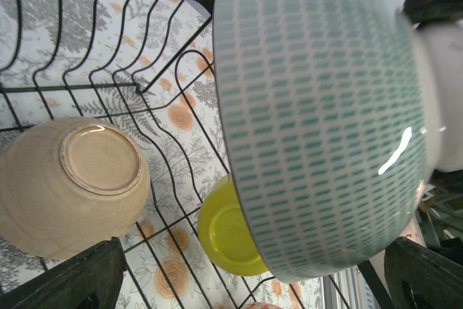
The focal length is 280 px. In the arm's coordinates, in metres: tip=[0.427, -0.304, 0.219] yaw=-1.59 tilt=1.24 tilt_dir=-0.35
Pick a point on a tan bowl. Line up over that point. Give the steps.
Tan bowl: pixel (66, 183)
Spot straight below the gripper: below the picture
Gap right in the picture ~ -0.050 m
Gap up in the picture ~ 0.064 m
Picture right, in the arm's axes = (cos(yaw), sin(yaw)) = (cos(-1.59), sin(-1.59)) = (-0.019, -1.000)
Picture up, in the arm's axes = (-sin(yaw), cos(yaw)) = (1.000, -0.019)
Move = gap right * picture right + gap up * picture up = -0.050 * (-0.019, -1.000) + 0.064 * (1.000, -0.019) = (0.065, 0.049) m
Target = tip + move = (0.427, -0.304) + (0.065, 0.049) = (0.492, -0.255) m
Distance to move = sqrt(0.065**2 + 0.049**2) = 0.081 m
Lined up before the move (within 0.02 m)? 0.081 >= 0.02, so no
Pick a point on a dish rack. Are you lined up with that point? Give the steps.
Dish rack: pixel (114, 70)
Spot straight below the gripper: below the picture
Gap right in the picture ~ -0.050 m
Gap up in the picture ~ 0.271 m
Picture right, in the arm's axes = (cos(yaw), sin(yaw)) = (cos(-1.59), sin(-1.59)) = (-0.019, -1.000)
Picture up, in the arm's axes = (-sin(yaw), cos(yaw)) = (1.000, -0.019)
Move = gap right * picture right + gap up * picture up = -0.050 * (-0.019, -1.000) + 0.271 * (1.000, -0.019) = (0.272, 0.045) m
Target = tip + move = (0.427, -0.304) + (0.272, 0.045) = (0.699, -0.259) m
Distance to move = sqrt(0.272**2 + 0.045**2) = 0.276 m
Lined up (within 0.02 m)? 0.276 >= 0.02, so no
